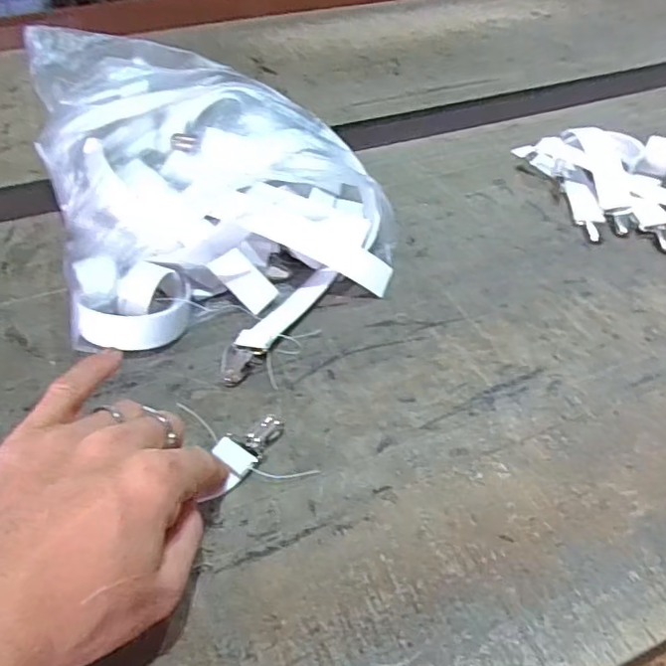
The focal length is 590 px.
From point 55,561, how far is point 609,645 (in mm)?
240

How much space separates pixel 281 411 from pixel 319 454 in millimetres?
40

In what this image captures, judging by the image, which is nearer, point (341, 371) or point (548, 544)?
point (548, 544)

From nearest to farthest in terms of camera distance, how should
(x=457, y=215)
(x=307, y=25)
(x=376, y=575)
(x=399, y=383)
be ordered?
1. (x=376, y=575)
2. (x=399, y=383)
3. (x=457, y=215)
4. (x=307, y=25)

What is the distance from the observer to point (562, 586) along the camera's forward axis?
0.941 ft

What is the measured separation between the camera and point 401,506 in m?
0.319

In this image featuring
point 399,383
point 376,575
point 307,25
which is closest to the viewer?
point 376,575

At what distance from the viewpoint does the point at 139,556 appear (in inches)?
8.96

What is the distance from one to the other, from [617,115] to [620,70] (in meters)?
0.157

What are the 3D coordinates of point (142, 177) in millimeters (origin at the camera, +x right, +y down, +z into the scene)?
(-147, -120, 452)

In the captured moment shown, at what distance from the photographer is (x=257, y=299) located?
1.435ft

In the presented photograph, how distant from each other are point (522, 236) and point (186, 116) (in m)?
0.304

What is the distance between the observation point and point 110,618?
0.726 feet

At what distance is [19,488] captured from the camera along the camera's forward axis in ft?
0.747

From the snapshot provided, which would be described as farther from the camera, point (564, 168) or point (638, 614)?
point (564, 168)

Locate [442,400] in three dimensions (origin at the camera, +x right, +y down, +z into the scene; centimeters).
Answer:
(7.0, 4.3, 37.6)

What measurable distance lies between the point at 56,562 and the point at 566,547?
0.239m

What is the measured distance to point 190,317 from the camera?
16.83 inches

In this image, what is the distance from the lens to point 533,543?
30.3 centimetres

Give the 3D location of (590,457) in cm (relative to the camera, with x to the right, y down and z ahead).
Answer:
(15.1, 7.3, 34.4)

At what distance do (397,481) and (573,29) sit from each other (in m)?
0.911

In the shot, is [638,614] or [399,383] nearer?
[638,614]

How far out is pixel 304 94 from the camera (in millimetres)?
747
